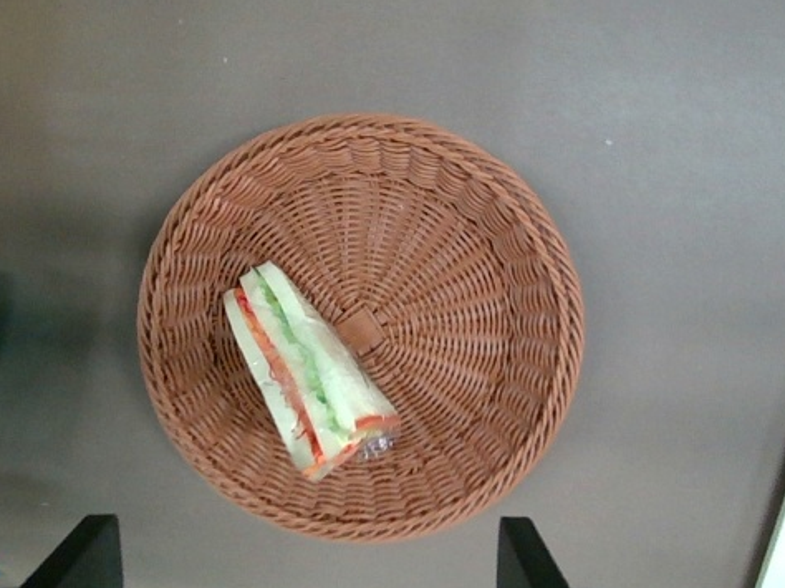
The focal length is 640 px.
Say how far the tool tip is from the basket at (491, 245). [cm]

My estimate: 32.0cm.

